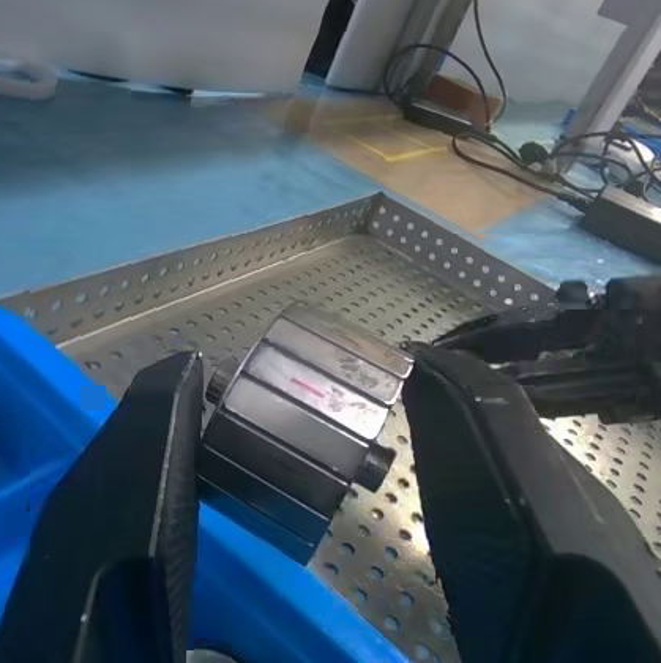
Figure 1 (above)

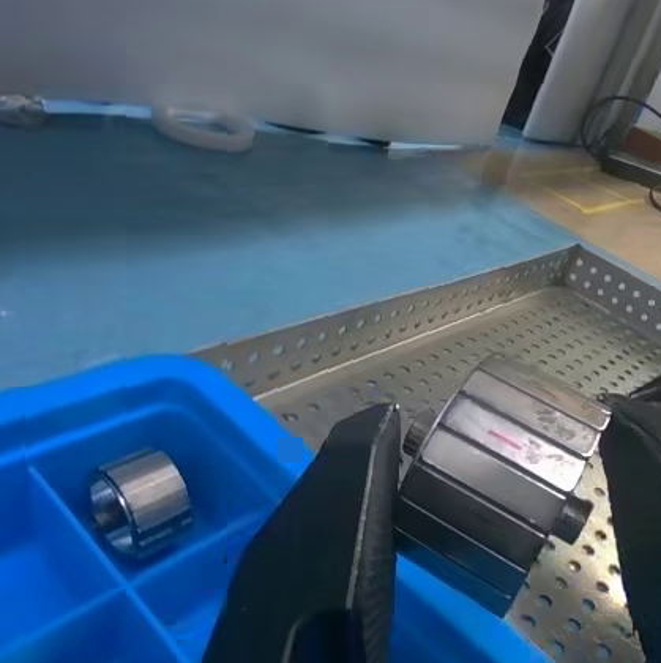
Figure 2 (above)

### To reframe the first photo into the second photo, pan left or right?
left

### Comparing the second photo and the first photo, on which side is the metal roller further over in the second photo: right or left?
right

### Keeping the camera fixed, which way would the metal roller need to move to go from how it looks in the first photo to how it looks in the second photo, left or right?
right

